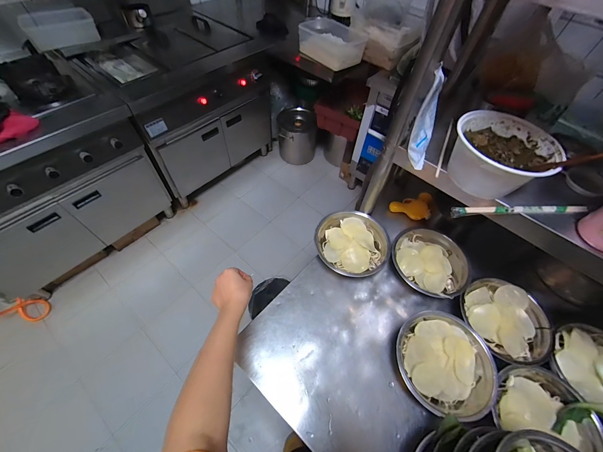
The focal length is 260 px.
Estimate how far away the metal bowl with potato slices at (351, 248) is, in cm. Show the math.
Edge pixels: (315, 244), (390, 244)
True span: about 20.1 cm
Apparent span = 390 - 315 = 75 px
Distance = focal length * true span / apparent span = 260 * 20.1 / 75 = 69.7 cm
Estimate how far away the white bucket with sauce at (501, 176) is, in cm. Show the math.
Edge pixels: (449, 158), (566, 158)
True span: about 20.3 cm
Apparent span = 566 - 449 = 117 px
Distance = focal length * true span / apparent span = 260 * 20.3 / 117 = 45.1 cm
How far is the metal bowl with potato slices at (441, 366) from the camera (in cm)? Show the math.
Edge pixels: (441, 311), (441, 417)
True span: about 22.3 cm
Apparent span = 417 - 311 = 106 px
Distance = focal length * true span / apparent span = 260 * 22.3 / 106 = 54.7 cm
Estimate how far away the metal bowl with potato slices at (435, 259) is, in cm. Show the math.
Edge pixels: (393, 263), (469, 263)
True span: about 19.7 cm
Apparent span = 469 - 393 = 76 px
Distance = focal length * true span / apparent span = 260 * 19.7 / 76 = 67.4 cm
